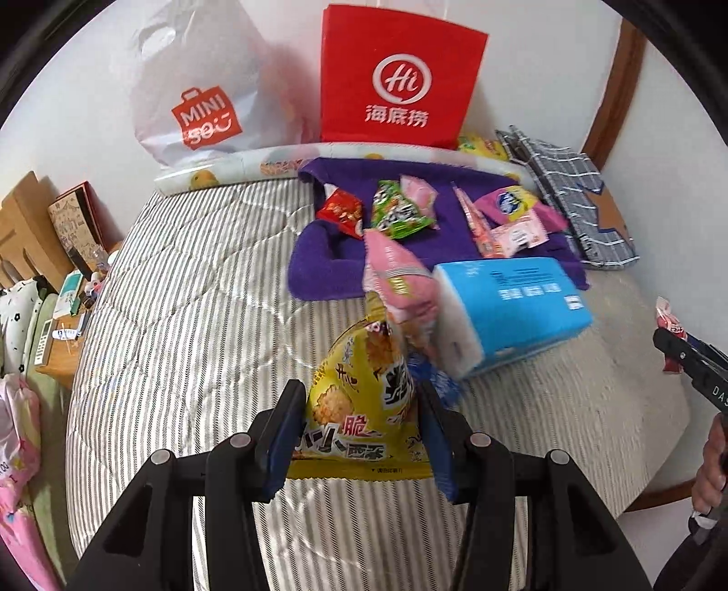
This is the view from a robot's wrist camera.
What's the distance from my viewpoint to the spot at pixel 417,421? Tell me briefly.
Close to 9.8 cm.
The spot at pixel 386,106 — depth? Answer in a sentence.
That's 33.1 cm.
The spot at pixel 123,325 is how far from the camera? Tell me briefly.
21.4 cm from the camera.
